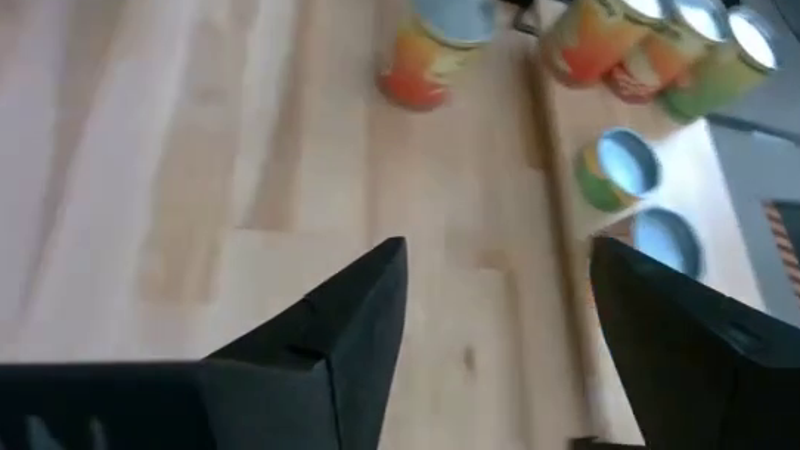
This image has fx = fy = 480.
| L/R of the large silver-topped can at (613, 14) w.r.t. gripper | right |
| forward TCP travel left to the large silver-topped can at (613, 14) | 11.7 in |
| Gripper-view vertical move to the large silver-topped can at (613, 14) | up |
